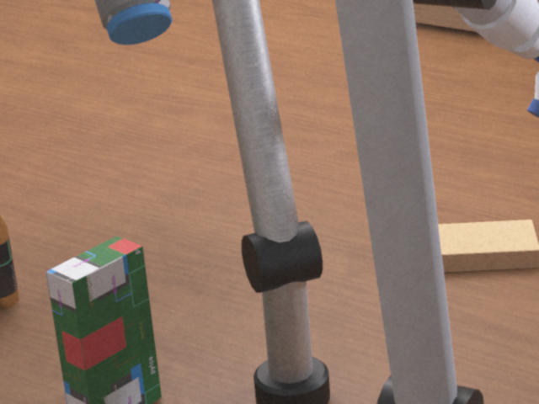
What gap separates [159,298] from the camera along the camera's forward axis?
67.58 inches

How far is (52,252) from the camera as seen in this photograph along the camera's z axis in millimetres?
1839

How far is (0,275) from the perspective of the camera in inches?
66.98

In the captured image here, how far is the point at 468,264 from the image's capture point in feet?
5.63

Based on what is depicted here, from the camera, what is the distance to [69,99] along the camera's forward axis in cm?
228.6

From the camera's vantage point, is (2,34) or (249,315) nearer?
(249,315)

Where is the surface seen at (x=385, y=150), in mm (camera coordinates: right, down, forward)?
(80, -36, 1047)

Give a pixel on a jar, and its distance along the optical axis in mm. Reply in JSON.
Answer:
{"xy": [134, 19], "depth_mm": 1736}

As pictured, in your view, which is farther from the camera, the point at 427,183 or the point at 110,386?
the point at 110,386

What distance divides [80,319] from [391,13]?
55.6cm

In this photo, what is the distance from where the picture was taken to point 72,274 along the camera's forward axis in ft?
4.63

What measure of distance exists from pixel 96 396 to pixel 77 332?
7.5 cm

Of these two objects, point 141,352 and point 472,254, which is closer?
point 141,352

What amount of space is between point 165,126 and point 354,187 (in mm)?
353

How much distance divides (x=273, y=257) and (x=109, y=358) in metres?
0.20

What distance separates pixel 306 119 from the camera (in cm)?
215.1

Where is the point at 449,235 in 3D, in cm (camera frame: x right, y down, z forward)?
(20.8, 3.9, 175.1)

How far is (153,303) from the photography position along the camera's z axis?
67.21 inches
